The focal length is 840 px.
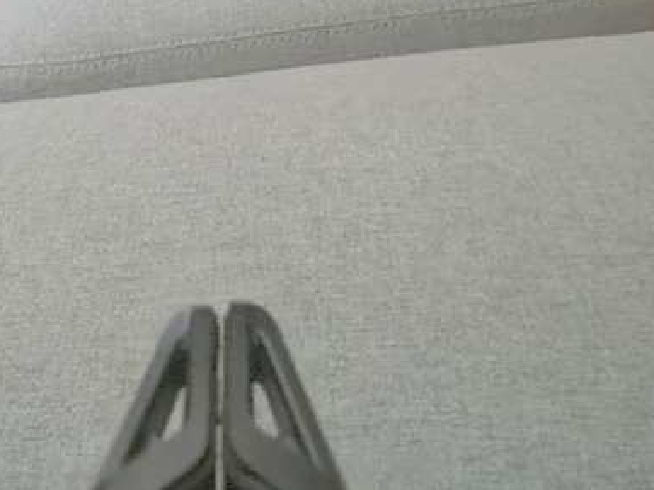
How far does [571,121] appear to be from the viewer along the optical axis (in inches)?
14.59

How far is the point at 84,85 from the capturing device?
607mm

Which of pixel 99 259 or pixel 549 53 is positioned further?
pixel 549 53

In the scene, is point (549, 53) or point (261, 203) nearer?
point (261, 203)

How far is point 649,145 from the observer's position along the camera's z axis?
348 mm

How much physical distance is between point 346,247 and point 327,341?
0.048m

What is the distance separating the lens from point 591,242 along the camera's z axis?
0.299 metres

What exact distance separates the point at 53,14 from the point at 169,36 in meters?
0.104

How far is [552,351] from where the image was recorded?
0.261 metres

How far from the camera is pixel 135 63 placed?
0.601m

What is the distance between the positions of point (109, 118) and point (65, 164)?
5.6cm

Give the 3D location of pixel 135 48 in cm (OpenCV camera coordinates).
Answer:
(-14.0, -14.3, 60.3)

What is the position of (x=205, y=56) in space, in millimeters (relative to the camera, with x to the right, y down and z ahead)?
(-89, -136, 605)

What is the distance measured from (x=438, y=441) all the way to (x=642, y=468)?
0.168 feet

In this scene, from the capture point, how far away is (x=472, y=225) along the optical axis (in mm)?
311

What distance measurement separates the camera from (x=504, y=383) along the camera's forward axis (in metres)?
0.251

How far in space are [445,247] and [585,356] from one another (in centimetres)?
6.4

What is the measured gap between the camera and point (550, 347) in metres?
0.262

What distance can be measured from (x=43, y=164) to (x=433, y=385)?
22.2cm

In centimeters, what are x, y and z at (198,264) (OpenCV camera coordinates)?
(-4.7, 0.7, 30.3)
